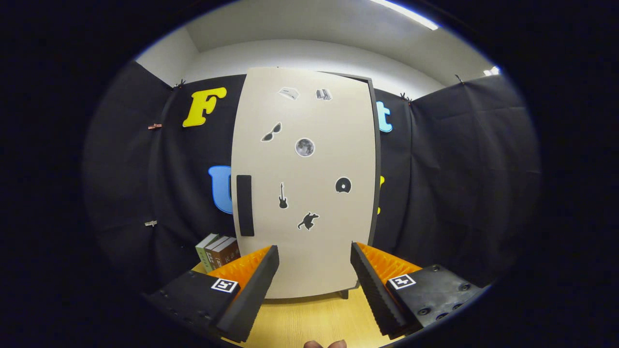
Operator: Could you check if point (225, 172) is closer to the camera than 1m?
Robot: Yes.
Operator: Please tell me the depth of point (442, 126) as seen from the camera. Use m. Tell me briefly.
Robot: Roughly 0.651m from the viewpoint.
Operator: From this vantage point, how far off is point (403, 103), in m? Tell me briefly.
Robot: That's 0.887m.
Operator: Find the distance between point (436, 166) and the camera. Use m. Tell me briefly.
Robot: Roughly 0.745m.
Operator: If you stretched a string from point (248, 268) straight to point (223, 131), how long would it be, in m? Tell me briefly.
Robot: Just about 0.809m.
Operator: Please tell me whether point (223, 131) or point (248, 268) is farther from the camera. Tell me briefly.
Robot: I'd go with point (223, 131).
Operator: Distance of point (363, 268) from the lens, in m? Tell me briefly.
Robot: Approximately 0.100m.
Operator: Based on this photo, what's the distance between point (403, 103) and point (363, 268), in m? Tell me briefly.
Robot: They're about 1.233m apart.
